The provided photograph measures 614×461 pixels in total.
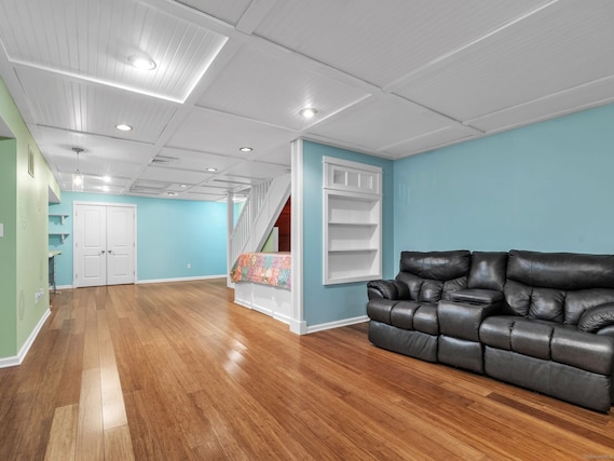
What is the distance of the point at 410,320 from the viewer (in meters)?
3.06

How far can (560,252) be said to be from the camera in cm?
313

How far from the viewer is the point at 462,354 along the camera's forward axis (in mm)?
2741

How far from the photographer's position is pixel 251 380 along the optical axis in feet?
8.22

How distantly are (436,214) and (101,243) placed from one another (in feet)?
25.9

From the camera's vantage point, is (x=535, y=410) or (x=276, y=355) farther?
(x=276, y=355)

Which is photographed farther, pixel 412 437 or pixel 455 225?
pixel 455 225

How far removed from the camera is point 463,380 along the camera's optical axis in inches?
102

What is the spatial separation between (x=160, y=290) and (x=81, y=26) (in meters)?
6.17

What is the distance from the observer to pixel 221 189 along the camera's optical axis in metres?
7.13

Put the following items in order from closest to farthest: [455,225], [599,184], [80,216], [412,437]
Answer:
[412,437] < [599,184] < [455,225] < [80,216]

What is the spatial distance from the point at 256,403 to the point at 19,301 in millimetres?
2661

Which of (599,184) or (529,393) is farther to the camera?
(599,184)

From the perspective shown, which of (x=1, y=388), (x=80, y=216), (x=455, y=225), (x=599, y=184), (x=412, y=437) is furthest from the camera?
(x=80, y=216)

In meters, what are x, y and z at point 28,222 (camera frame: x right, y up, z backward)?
(-3.14, 0.09, -3.24)

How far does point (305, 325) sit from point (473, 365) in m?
1.83

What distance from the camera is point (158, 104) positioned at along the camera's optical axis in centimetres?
266

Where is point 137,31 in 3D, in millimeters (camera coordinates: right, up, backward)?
(-1001, 1171, -1720)

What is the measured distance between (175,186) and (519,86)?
6228 millimetres

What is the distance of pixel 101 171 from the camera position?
16.7 ft

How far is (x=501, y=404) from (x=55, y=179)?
25.1 feet

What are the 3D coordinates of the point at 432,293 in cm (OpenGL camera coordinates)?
(147, -74, -358)

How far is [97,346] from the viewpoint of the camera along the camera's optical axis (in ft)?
10.7
